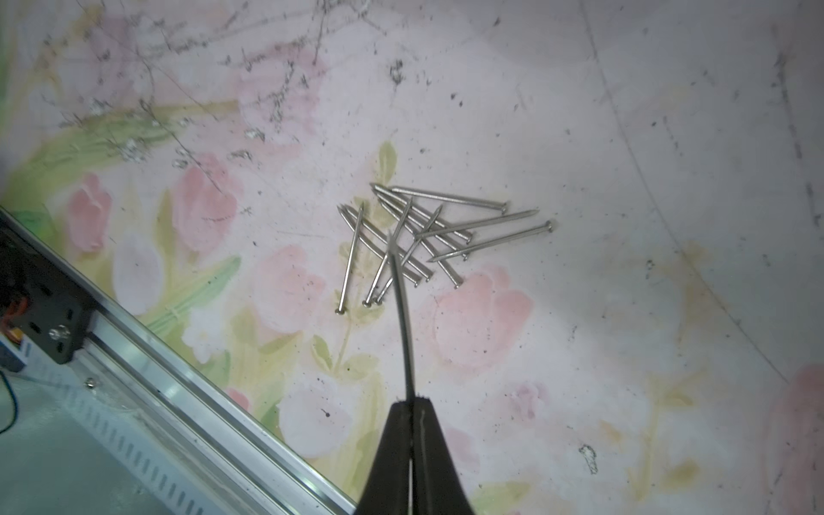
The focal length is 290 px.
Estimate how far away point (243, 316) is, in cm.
22.8
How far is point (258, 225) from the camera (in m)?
0.216
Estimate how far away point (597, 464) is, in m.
0.176
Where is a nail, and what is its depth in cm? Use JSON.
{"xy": [356, 229], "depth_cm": 19.4}
